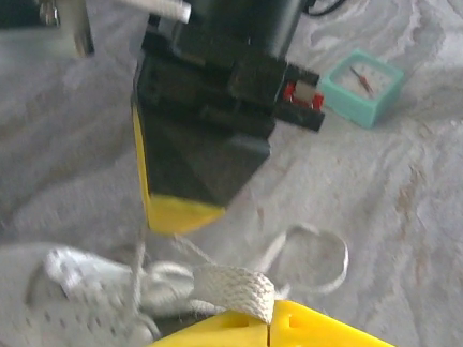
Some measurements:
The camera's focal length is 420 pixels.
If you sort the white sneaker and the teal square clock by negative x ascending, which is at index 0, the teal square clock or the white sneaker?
The teal square clock.
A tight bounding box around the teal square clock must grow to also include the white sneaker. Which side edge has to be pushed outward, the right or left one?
Left.
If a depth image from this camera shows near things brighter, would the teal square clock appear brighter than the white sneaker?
No.
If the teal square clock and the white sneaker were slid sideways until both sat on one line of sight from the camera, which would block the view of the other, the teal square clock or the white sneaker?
The white sneaker.
